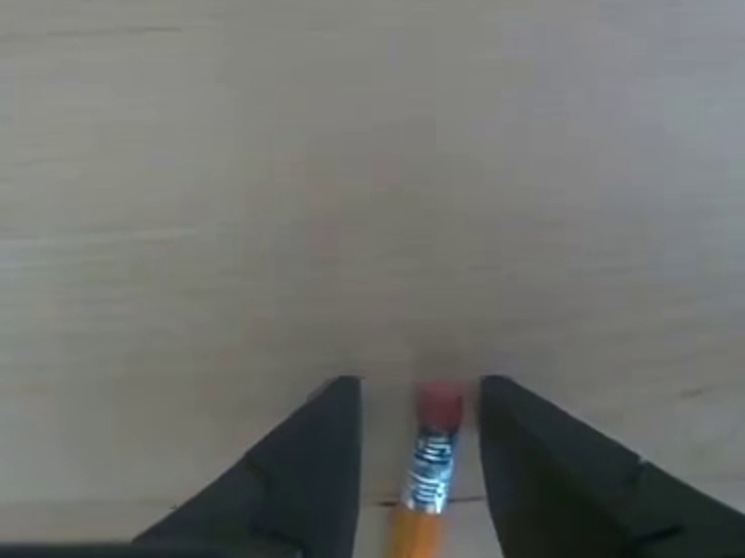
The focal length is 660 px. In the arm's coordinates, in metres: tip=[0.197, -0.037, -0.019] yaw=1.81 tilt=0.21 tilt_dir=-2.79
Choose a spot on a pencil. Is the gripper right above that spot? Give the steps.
Pencil: at (421, 514)
Where the gripper would land: (433, 402)
Gap right in the image ≈ -0.002 m
Gap up in the image ≈ -0.016 m
Image right, in the arm's axes = (cos(yaw), sin(yaw)) = (cos(1.81), sin(1.81)) = (-0.237, 0.972)
Image up, in the arm's axes = (-sin(yaw), cos(yaw)) = (-0.972, -0.237)
Move = gap right × image right + gap up × image up = -0.002 × (-0.237, 0.972) + (-0.016) × (-0.972, -0.237) = (0.016, 0.002) m
Goal = tip + move = (0.197, -0.037) + (0.016, 0.002) = (0.213, -0.035) m
Length of the move = √(0.016² + 0.002²) = 0.016 m
Lined up (within 0.02 m)? 0.016 < 0.02, so yes
